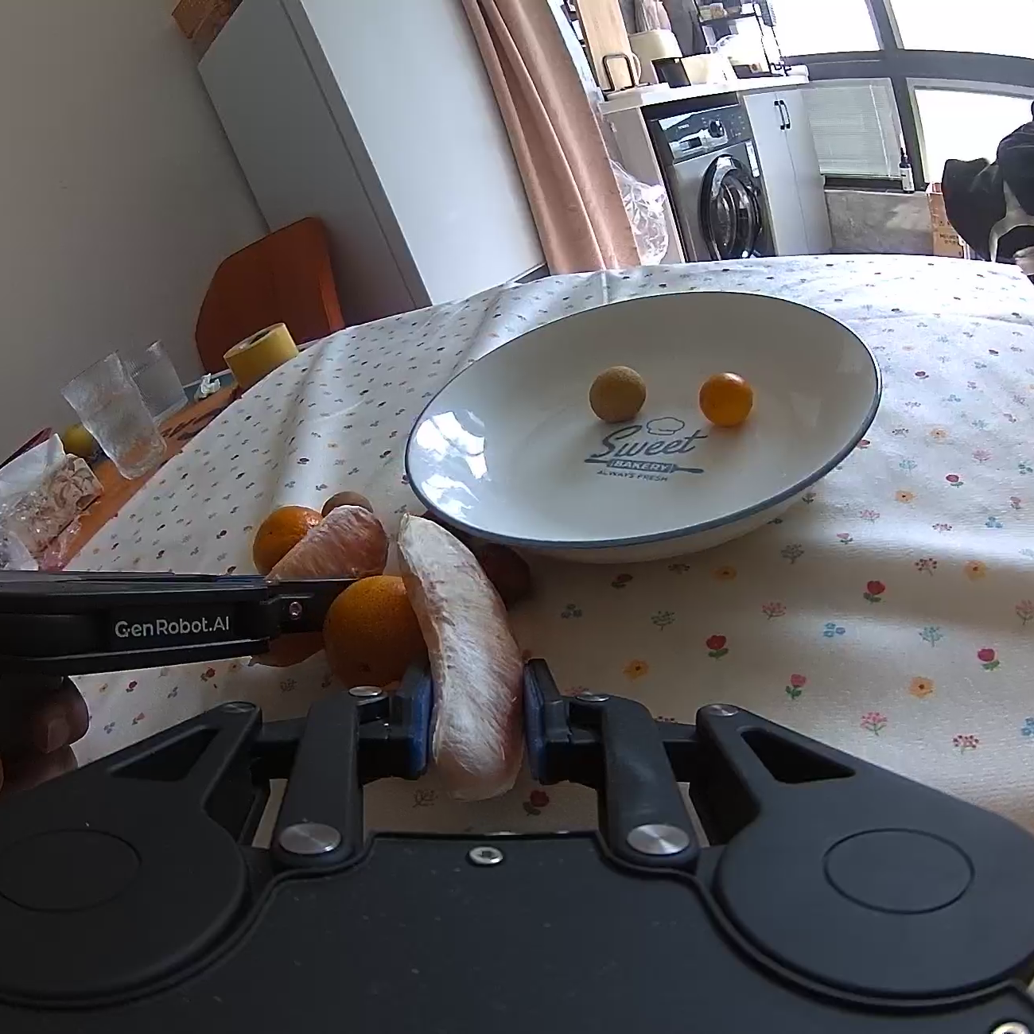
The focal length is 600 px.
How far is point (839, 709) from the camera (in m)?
0.14
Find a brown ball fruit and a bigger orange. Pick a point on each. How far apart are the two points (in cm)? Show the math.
Brown ball fruit: pixel (616, 396), depth ~ 26.9 cm
Bigger orange: pixel (284, 526), depth ~ 25.3 cm
Gap across the image ~ 16.2 cm
Depth gap = 26.9 - 25.3 = 1.6 cm
Straight-line distance = sqrt(gap across the image**2 + depth gap**2) = sqrt(16.2**2 + 1.6**2) = 16.3 cm
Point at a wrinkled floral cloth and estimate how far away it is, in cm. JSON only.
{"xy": [915, 619], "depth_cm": 14.4}
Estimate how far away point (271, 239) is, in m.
1.16
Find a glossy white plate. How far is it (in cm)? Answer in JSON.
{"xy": [509, 454], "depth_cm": 28.3}
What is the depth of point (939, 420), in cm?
20.0
